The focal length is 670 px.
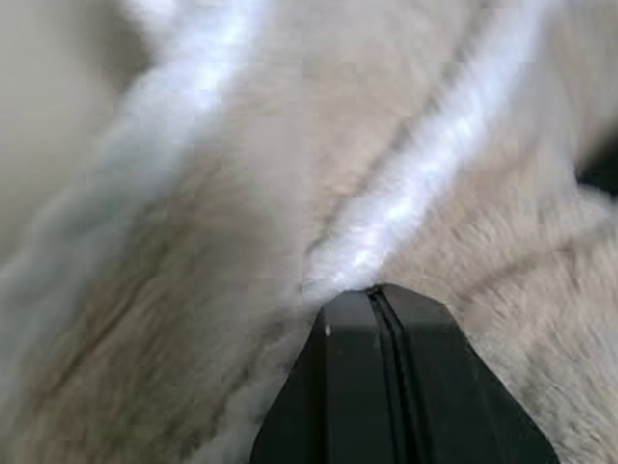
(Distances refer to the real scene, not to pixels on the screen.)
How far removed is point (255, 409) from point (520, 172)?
2.46 inches

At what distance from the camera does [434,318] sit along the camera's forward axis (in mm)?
77

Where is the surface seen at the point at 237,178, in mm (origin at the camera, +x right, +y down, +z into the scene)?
(-10, -8, 93)

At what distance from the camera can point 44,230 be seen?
0.285 ft

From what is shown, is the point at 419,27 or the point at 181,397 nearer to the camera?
the point at 181,397

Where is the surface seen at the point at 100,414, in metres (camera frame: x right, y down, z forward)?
(-0.024, 0.021, 0.075)

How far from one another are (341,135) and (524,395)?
0.153 feet

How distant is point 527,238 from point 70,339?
6.9cm

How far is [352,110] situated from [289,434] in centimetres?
5.8

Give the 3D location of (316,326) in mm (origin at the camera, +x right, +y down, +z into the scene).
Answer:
(1, 11, 75)

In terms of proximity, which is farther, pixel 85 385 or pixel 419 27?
pixel 419 27

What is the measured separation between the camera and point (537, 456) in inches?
2.49

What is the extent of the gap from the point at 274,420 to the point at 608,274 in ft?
0.201

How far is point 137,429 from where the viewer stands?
0.246ft

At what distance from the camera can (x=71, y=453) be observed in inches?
2.91

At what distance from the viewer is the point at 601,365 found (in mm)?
89

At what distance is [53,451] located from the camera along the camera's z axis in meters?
0.074

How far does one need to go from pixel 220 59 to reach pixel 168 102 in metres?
0.011

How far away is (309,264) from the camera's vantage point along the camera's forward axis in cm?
9.3

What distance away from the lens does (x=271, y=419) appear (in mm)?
68
